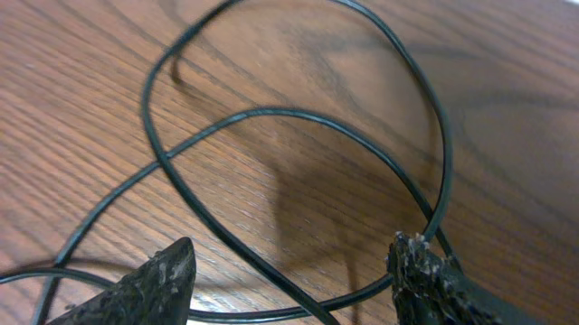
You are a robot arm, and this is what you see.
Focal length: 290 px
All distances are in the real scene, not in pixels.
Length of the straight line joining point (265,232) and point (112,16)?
~6.7 inches

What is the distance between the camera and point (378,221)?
~6.2 inches

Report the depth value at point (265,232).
~6.2 inches

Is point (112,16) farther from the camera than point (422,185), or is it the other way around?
Point (112,16)

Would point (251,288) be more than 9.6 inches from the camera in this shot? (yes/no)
No

